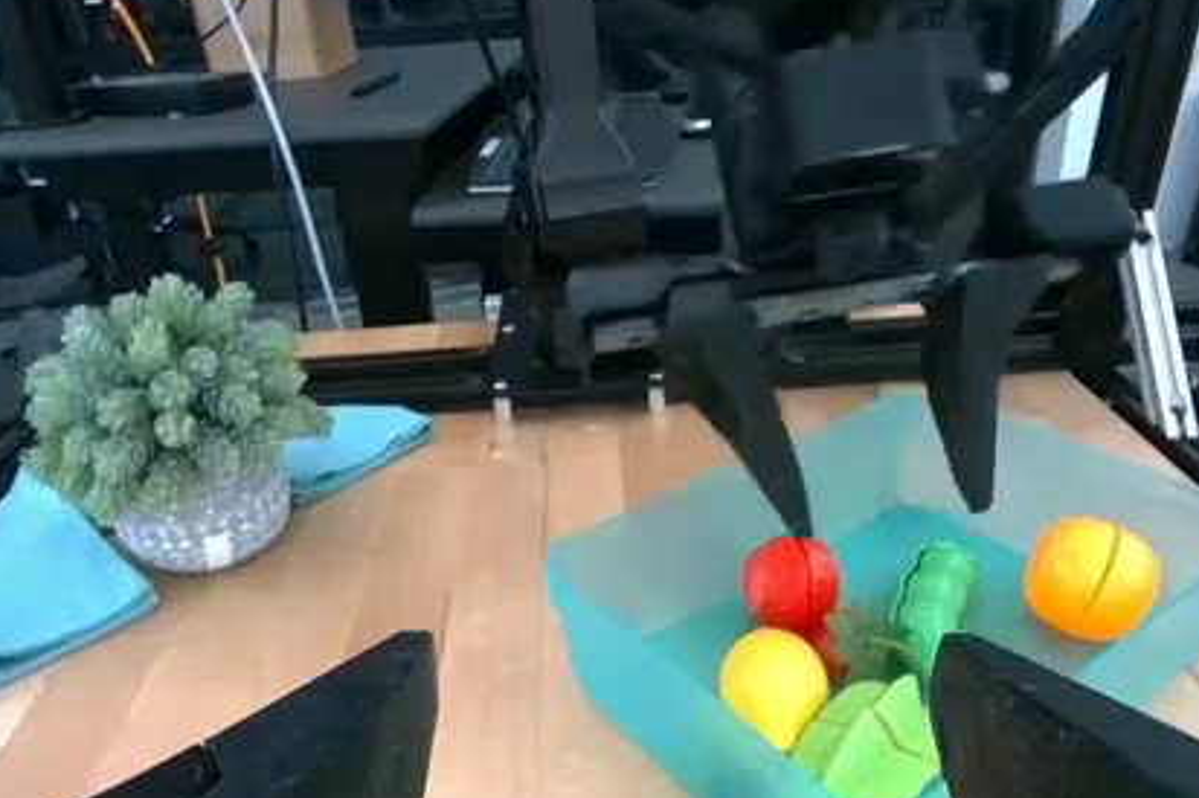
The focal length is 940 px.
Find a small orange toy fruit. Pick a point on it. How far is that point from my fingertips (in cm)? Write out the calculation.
Where the fingertips would meet: pixel (690, 676), depth ~ 11.0 cm
Small orange toy fruit: pixel (1095, 570), depth ~ 40.2 cm
Ahead = object depth - fingertip depth = 40.2 - 11.0 = 29.2 cm
Right of the fingertips ~ 20.1 cm
Down from the fingertips ~ 0.6 cm
Total distance = sqrt(ahead**2 + right**2 + down**2) = sqrt(29.2**2 + 20.1**2 + 0.6**2) = 35.5 cm
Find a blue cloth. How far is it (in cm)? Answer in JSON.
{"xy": [30, 590], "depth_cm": 47.8}
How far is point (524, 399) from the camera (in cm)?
64.7
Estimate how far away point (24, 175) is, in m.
0.941
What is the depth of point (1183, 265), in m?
3.140
